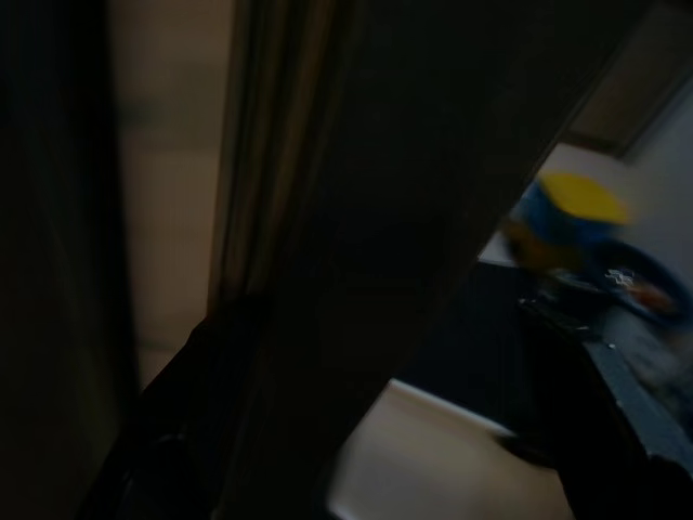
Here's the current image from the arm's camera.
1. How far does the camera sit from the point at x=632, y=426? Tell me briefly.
The range from the camera to the point at x=632, y=426 is 0.066 m.
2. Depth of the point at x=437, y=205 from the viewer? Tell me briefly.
The distance between the lens and the point at x=437, y=205 is 0.088 m.
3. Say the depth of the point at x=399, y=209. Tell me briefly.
In camera coordinates, the point at x=399, y=209 has a depth of 0.088 m.
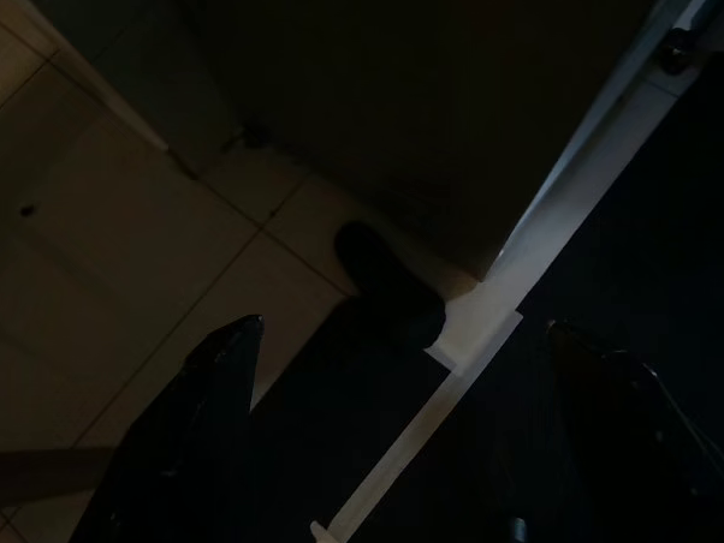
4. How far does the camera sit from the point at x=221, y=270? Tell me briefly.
The range from the camera to the point at x=221, y=270 is 0.780 m.
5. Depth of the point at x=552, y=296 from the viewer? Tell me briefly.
The distance between the lens and the point at x=552, y=296 is 0.694 m.
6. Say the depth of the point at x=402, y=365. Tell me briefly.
In camera coordinates, the point at x=402, y=365 has a depth of 0.700 m.
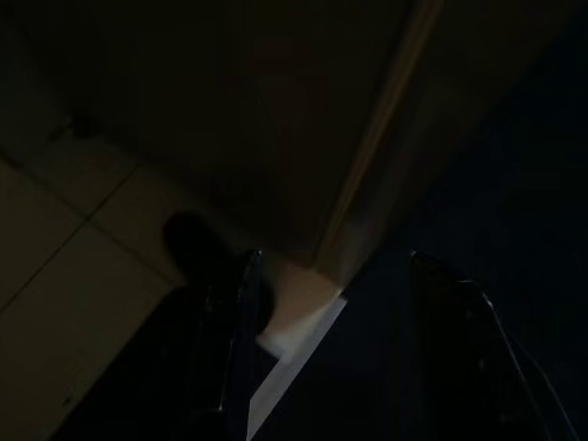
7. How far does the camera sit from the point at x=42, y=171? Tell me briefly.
The range from the camera to the point at x=42, y=171 is 0.800 m.
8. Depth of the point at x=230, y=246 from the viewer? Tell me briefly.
The distance between the lens and the point at x=230, y=246 is 0.746 m.
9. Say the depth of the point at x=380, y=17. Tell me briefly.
In camera coordinates, the point at x=380, y=17 has a depth of 0.246 m.
